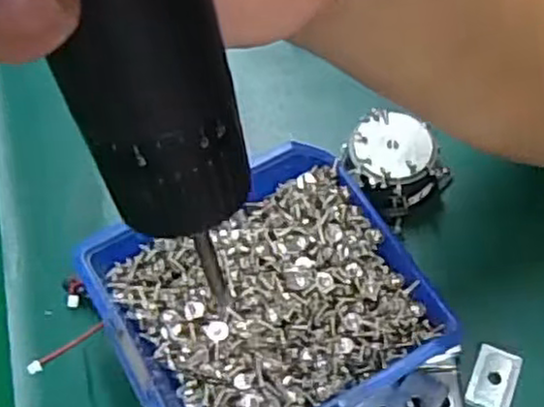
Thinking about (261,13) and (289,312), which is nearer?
(261,13)

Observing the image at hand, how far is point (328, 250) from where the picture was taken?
0.981 ft

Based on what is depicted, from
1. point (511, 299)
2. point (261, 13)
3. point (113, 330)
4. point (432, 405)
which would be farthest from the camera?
point (511, 299)

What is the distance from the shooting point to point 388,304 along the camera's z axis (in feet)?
0.951

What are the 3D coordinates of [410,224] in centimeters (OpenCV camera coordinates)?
(7.0, 1.1, 35.2)

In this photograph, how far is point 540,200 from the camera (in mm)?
360

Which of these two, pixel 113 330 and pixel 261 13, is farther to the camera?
pixel 113 330

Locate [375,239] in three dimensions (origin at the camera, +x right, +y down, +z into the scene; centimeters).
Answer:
(4.5, 1.6, 30.1)

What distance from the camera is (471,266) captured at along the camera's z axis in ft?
1.132

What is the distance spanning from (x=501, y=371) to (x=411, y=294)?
5.9 centimetres

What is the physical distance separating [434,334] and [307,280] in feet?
0.187

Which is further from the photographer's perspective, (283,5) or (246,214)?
(246,214)

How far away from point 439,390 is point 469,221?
95 mm

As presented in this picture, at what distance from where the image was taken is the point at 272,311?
293 millimetres

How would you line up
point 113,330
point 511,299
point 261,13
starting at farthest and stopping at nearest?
point 511,299 → point 113,330 → point 261,13

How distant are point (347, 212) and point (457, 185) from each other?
0.272 feet

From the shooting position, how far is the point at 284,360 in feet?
0.918

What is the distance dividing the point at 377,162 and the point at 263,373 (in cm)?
11.8

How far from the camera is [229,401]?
0.919ft

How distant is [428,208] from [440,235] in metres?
0.015

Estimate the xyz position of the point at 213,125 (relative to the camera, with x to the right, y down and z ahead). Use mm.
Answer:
(-12, -17, 154)

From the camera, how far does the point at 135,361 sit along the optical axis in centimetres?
26.1

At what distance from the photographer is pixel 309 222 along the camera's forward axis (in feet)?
1.013
